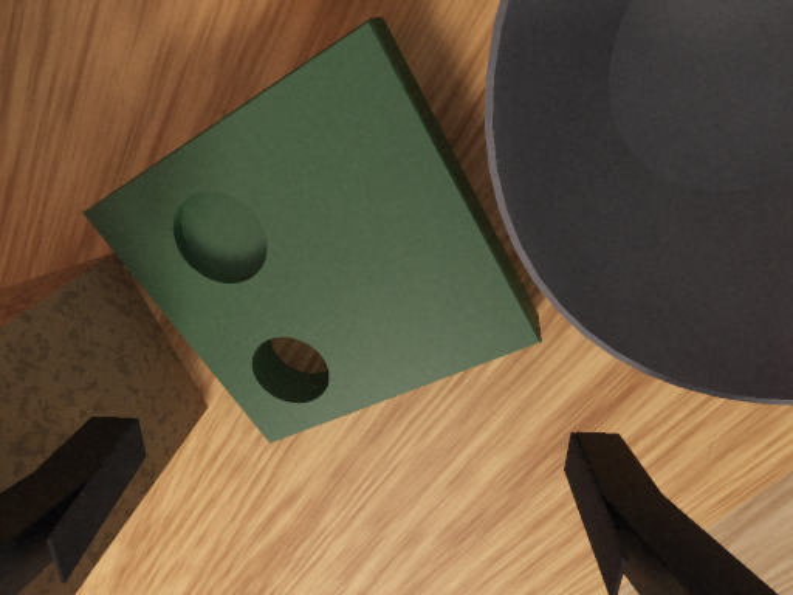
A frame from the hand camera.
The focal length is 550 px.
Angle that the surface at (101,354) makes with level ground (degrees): 90
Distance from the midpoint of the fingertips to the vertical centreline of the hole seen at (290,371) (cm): 2.4
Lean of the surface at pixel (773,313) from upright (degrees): 27
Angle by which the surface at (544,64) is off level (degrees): 55
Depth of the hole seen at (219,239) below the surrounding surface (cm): 0.4
